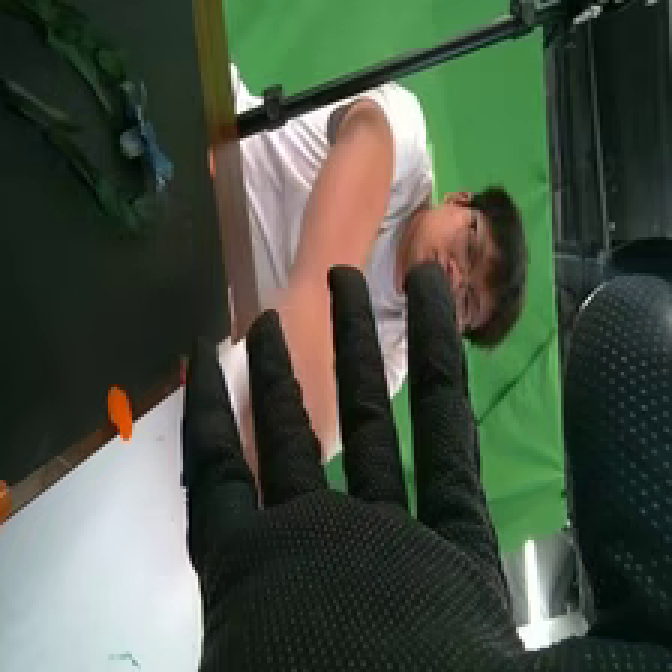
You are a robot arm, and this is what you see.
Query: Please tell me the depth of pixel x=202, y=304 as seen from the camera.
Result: 330mm, roughly.
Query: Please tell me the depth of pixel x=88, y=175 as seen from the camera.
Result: 189mm, roughly.
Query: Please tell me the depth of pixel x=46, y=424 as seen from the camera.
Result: 156mm, roughly.
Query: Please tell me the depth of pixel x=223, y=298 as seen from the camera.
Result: 383mm, roughly.
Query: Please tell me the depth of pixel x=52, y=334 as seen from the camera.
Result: 163mm, roughly.
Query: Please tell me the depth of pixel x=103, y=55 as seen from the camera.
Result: 216mm, roughly.
